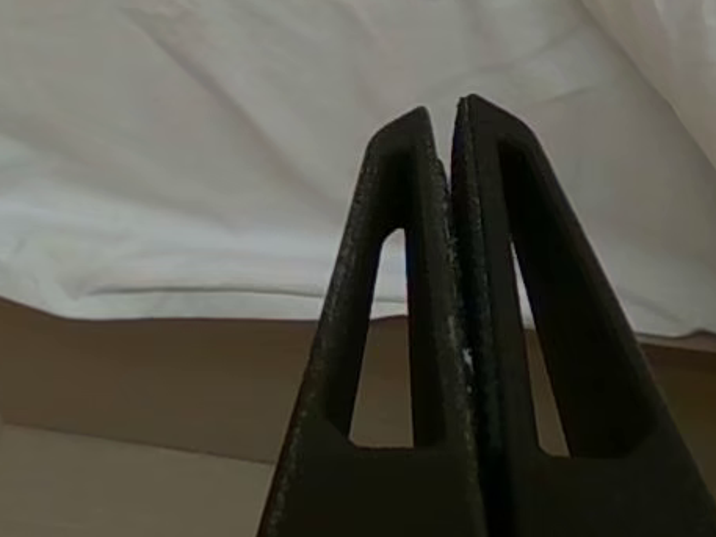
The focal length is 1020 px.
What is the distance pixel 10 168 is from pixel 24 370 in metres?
0.27

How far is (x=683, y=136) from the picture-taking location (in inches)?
18.74

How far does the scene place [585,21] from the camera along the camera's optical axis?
1.489ft

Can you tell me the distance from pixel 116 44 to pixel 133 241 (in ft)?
0.40

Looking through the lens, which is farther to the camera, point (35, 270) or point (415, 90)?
point (35, 270)

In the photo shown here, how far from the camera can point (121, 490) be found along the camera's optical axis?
842 millimetres

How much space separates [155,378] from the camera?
796 mm

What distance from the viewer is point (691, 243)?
1.701 ft

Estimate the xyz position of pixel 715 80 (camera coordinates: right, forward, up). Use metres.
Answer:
(0.138, 0.393, 0.073)

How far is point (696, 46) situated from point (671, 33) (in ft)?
0.04

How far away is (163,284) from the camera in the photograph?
0.58 meters

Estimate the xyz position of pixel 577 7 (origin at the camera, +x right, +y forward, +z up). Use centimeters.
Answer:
(9.7, 45.0, 11.7)

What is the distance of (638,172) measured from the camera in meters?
0.50

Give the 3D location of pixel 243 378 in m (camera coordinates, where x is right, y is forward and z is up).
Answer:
(-0.086, 0.776, -0.081)

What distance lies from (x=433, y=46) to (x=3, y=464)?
564 millimetres

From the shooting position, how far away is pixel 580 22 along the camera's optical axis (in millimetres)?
455

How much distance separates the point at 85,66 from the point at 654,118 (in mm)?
289

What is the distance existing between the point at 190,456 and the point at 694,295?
18.60 inches

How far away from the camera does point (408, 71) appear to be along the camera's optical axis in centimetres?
49.4
